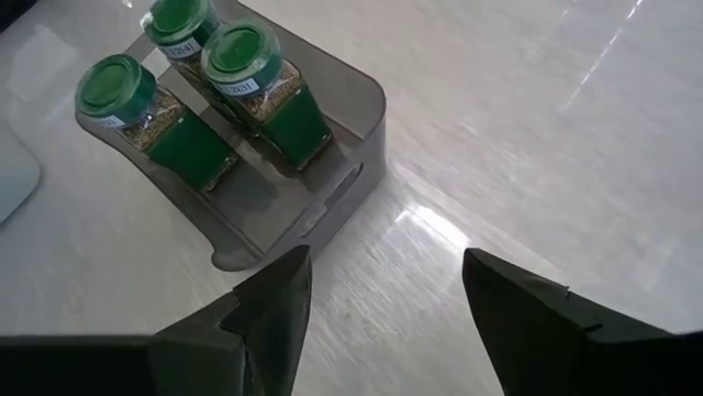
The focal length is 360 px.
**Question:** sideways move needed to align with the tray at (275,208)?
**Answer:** left: 2.9 in

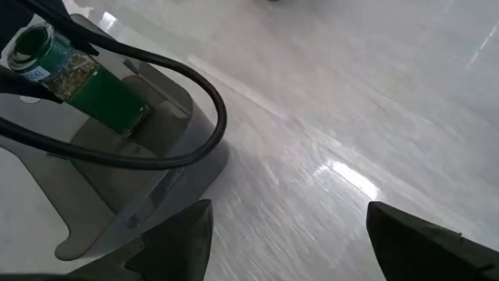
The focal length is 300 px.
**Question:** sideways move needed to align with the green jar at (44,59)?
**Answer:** left: 6.6 in

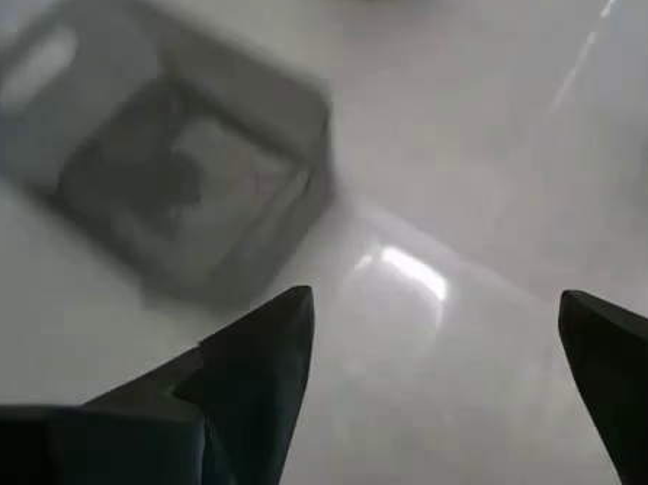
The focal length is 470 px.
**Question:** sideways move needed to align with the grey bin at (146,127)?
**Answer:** left: 7.6 in

